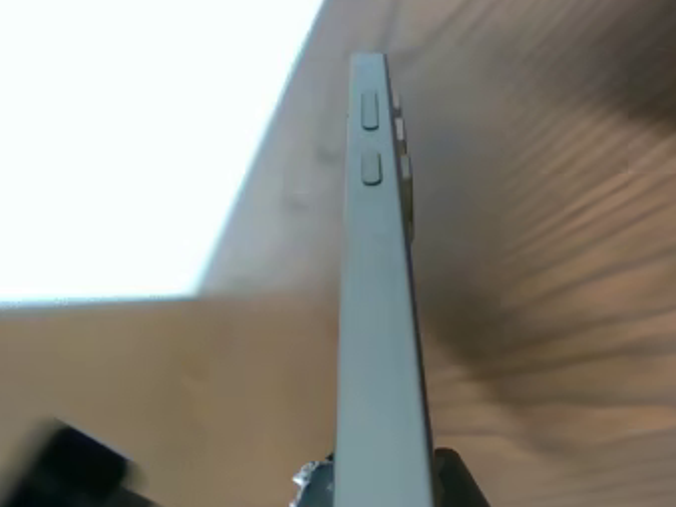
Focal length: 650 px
The camera depth at the surface at column 70, row 210 is 71.9 centimetres.
The surface at column 256, row 294 and the surface at column 64, row 488 differ in depth, and the closer of them is the surface at column 64, row 488.
Ranking the surface at column 409, row 36 and the surface at column 122, row 46 by depth, the farther comes out as the surface at column 122, row 46.
The camera depth at the surface at column 649, row 148 is 21.1 centimetres.
The surface at column 242, row 230 is at a depth of 68.1 centimetres.
Straight-line distance, the surface at column 122, row 46 to the surface at column 409, row 36: 24.6 centimetres.
From the surface at column 242, row 230 to the surface at column 70, row 210 it is 19.6 centimetres.
